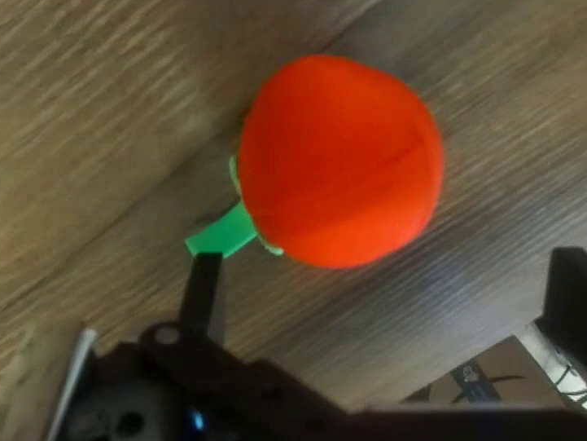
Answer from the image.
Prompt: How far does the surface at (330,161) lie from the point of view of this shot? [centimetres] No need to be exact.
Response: Depth: 14 cm.

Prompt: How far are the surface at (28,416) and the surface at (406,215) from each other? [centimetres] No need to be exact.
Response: It comes to 9 cm.

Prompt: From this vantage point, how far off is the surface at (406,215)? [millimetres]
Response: The surface at (406,215) sits about 149 mm away.

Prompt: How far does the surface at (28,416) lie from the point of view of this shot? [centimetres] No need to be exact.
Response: 9 cm from the camera.

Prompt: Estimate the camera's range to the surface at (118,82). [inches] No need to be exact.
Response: Maybe 6 in.

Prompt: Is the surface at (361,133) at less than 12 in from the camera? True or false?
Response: true

